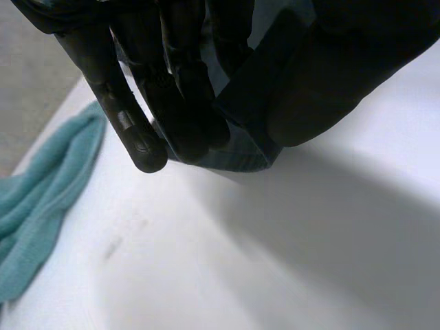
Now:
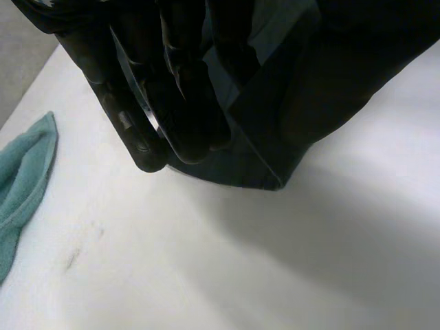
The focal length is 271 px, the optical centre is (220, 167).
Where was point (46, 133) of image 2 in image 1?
[94, 118]
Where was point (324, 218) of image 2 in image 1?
[423, 242]
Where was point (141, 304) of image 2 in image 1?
[183, 311]
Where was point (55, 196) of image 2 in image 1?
[99, 182]
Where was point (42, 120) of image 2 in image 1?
[91, 105]
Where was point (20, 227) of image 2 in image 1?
[64, 210]
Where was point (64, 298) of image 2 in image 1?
[102, 288]
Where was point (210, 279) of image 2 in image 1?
[265, 296]
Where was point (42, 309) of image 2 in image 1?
[80, 295]
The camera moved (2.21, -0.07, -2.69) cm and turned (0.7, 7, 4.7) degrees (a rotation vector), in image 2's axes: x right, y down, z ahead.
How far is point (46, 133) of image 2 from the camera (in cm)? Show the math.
Match in image 1: (94, 118)
Lens distortion: small
With the camera's turn undone = (94, 118) rotated by (-0.7, -7, -4.7) degrees = (48, 131)
Shift in x = 48 - 46 = 2 px, too small to triangulate
Estimated depth: about 42.1 cm
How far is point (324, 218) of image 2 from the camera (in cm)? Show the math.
Match in image 1: (423, 242)
Lens distortion: small
With the camera's turn undone = (423, 242) rotated by (-0.7, -7, -4.7) degrees = (381, 225)
Shift in x = 381 - 324 = 57 px
Pixels from centre = 381 - 220 = 161 px
Depth = (focal length * move right - pixels from centre * move ahead) / shift = (271 * 2.21 - 161 * (-2.69)) / 57 = (598.91 - (-433.09)) / 57 = 1032 / 57 = 18.1 cm
